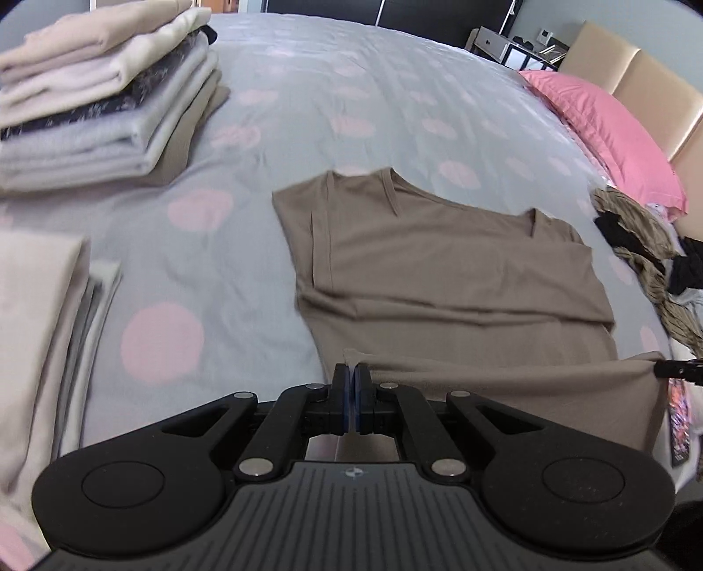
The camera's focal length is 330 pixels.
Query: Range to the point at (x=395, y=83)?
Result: approx. 623 mm
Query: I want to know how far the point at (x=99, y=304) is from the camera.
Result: approx. 208 mm
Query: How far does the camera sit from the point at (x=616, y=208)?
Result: approx. 533 mm
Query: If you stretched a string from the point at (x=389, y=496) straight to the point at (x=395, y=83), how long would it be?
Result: approx. 768 mm
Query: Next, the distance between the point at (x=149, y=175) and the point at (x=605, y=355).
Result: approx. 568 mm
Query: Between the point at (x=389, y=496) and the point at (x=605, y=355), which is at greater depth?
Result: the point at (x=605, y=355)
